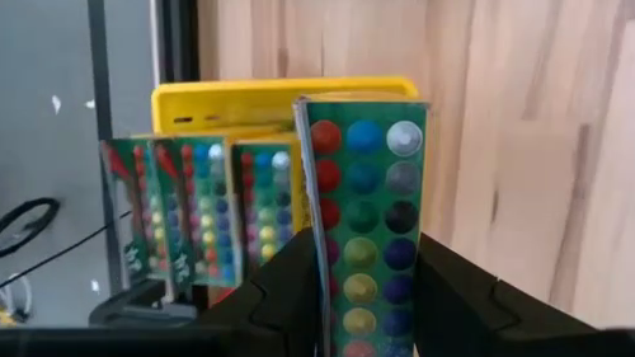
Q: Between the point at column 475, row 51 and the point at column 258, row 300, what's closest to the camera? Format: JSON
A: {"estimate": "point at column 258, row 300"}
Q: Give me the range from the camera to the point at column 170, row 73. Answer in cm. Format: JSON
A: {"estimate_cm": 27.9}
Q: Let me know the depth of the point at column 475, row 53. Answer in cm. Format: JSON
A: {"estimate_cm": 22.5}
